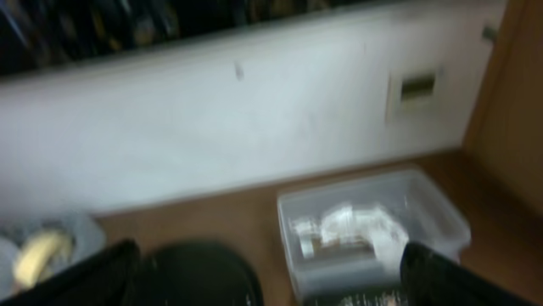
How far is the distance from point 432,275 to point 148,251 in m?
0.709

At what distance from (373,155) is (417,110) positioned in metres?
0.161

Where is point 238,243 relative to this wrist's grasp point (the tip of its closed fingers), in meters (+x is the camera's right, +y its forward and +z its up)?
(-0.070, 0.548, -0.176)

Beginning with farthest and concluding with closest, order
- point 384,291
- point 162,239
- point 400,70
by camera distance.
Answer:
1. point 162,239
2. point 400,70
3. point 384,291

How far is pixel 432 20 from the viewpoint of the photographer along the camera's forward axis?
576 millimetres

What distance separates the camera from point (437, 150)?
2.525 ft

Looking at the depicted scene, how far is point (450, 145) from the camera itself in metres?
0.779

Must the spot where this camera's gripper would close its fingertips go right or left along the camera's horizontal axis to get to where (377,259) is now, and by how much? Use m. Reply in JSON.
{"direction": "right", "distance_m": 0.217}

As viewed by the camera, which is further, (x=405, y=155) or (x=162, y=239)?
(x=405, y=155)

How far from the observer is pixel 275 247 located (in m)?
0.617

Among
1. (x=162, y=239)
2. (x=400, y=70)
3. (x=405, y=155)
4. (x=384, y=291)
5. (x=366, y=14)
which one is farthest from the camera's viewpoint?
(x=405, y=155)

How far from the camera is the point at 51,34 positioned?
56.8cm

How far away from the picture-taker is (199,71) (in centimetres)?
58.9

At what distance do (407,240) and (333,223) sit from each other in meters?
0.150

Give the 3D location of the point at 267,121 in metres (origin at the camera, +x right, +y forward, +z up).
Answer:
(-0.003, 0.679, 0.078)

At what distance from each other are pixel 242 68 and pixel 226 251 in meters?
0.406

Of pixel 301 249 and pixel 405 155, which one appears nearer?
pixel 301 249

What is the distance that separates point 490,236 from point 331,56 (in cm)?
49.6

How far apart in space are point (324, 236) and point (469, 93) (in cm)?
51.5

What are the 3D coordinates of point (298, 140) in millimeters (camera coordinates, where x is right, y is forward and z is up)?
(76, 722, 32)

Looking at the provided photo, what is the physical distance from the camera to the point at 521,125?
600 millimetres

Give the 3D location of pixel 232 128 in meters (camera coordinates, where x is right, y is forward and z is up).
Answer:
(-0.089, 0.682, 0.059)

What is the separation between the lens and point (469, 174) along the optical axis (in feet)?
2.253

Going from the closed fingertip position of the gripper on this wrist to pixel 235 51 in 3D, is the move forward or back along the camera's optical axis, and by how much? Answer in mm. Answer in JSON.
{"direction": "forward", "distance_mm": 477}

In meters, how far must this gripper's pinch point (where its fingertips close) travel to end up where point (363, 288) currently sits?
0.506

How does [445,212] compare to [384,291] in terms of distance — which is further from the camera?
[445,212]

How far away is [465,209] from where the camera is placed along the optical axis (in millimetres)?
614
